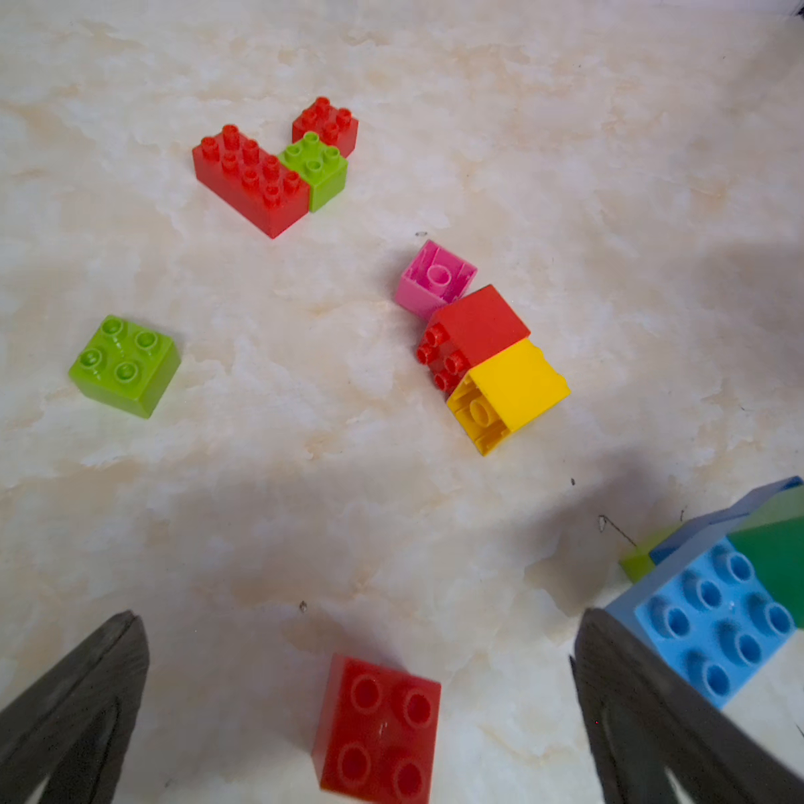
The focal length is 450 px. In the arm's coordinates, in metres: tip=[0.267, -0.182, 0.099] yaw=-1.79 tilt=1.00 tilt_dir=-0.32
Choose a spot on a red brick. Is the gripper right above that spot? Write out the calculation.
Red brick: pixel (379, 727)
Spot straight below the gripper: (318, 649)
Error right in the picture ≈ 0.016 m
Error up in the picture ≈ -0.020 m
Picture right, in the arm's axes = (cos(yaw), sin(yaw)) = (cos(-1.79), sin(-1.79)) = (-0.217, -0.976)
Picture up, in the arm's axes = (-sin(yaw), cos(yaw)) = (0.976, -0.217)
Move = error right × picture right + error up × picture up = 0.016 × (-0.217, -0.976) + (-0.020) × (0.976, -0.217) = (-0.023, -0.011) m
Goal = tip + move = (0.267, -0.182) + (-0.023, -0.011) = (0.244, -0.193) m
Length of the move = √((-0.023)² + (-0.011)²) = 0.025 m
Lined up (within 0.02 m)? 0.025 ≥ 0.02, so no
